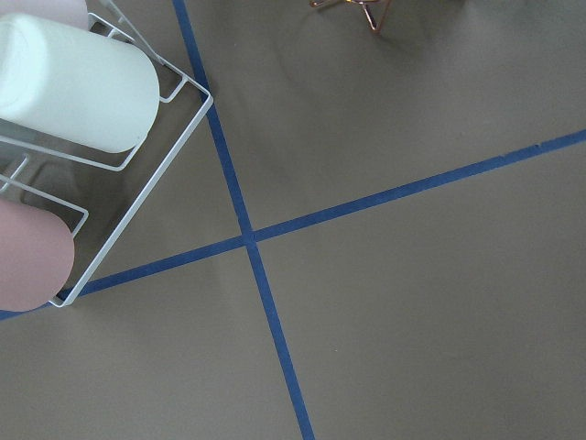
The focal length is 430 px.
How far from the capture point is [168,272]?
0.385 metres

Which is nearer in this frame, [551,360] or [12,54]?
[12,54]

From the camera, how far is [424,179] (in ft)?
1.248

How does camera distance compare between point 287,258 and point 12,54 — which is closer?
point 12,54

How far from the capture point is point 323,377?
37.8 centimetres

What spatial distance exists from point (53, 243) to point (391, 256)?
0.894ft

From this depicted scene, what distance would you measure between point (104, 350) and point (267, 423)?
6.32 inches

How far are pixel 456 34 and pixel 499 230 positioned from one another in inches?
7.09

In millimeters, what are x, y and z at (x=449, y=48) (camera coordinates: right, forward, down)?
(140, 383, -157)

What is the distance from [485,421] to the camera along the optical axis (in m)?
0.372

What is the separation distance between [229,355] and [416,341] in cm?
16.6

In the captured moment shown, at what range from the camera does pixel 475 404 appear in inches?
14.68

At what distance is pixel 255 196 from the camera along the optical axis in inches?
15.16

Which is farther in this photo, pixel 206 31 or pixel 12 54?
pixel 206 31

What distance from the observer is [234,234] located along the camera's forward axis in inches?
15.12

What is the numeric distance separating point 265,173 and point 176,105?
10.2cm

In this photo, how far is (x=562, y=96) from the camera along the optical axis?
378 mm

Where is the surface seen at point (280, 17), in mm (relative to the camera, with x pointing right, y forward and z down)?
(-12, 388, -187)

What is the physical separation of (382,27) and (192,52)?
17.4 cm

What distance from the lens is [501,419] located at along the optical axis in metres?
0.371

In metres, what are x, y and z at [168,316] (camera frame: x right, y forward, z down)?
(-0.113, 0.384, 0.085)
